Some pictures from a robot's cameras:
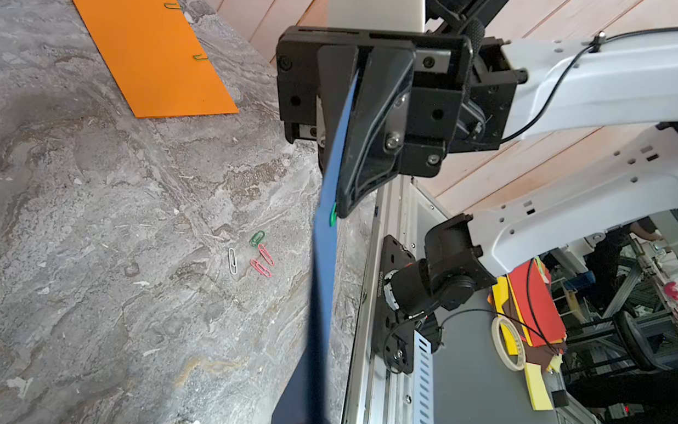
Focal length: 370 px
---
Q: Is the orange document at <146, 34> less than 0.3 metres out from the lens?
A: no
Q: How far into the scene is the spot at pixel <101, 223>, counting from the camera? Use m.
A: ~0.293 metres
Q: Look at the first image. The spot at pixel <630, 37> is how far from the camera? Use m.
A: ~0.302 metres
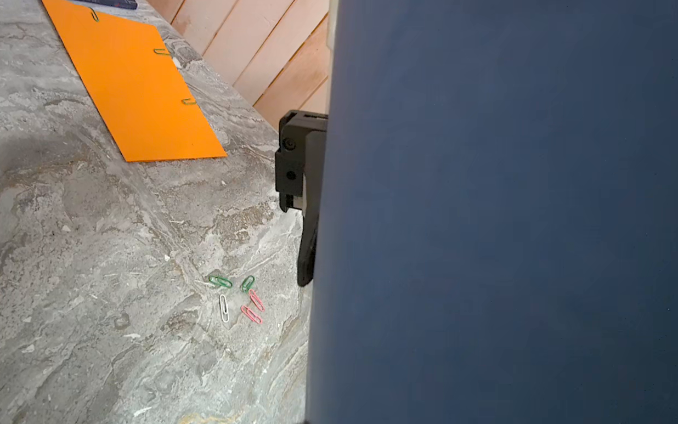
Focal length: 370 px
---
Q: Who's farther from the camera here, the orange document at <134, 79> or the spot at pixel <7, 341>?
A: the orange document at <134, 79>
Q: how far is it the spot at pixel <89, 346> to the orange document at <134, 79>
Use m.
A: ~0.304 metres
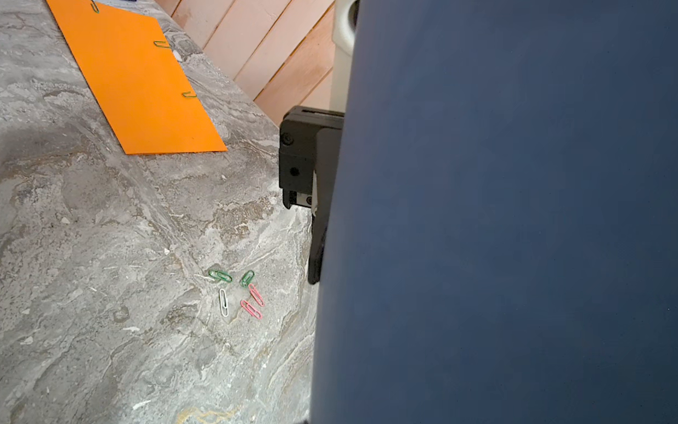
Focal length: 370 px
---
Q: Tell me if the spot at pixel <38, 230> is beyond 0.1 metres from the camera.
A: yes
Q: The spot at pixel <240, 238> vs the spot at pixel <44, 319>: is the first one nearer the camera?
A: no
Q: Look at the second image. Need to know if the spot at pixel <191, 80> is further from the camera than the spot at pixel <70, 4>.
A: yes
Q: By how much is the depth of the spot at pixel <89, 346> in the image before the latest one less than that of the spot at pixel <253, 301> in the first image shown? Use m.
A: 0.112 metres
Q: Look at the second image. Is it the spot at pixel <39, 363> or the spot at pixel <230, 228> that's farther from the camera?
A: the spot at pixel <230, 228>
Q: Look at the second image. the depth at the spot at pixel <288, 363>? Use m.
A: ~0.382 metres
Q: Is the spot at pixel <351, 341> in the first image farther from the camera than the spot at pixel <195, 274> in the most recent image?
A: yes
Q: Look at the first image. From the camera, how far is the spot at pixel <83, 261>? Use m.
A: ~0.271 metres
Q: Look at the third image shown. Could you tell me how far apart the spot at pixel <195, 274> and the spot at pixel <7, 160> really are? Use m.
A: ~0.169 metres
